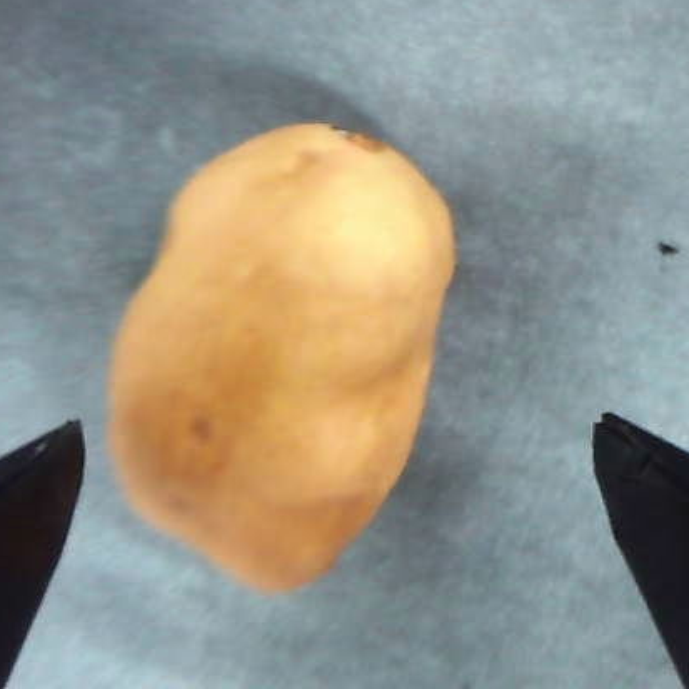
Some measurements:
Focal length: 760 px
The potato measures 6.2 cm across.
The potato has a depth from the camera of 13.2 cm.
